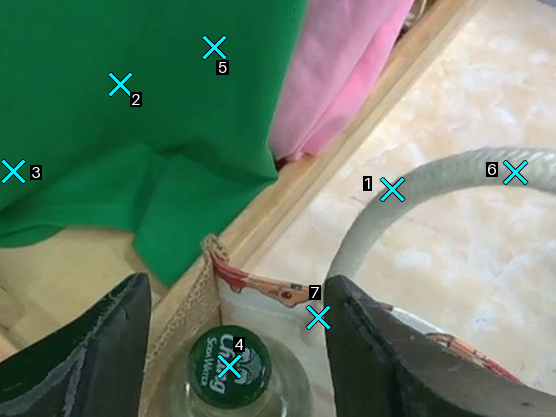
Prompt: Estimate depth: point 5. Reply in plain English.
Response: It's about 252 mm away.

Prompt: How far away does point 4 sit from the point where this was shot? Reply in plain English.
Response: Approximately 170 mm.

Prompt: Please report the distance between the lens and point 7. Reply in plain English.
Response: Roughly 210 mm.

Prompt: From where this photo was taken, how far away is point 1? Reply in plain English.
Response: Roughly 153 mm from the viewpoint.

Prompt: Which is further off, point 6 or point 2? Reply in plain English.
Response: Point 2 sits farther back.

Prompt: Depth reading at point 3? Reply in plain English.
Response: 314 mm from the camera.

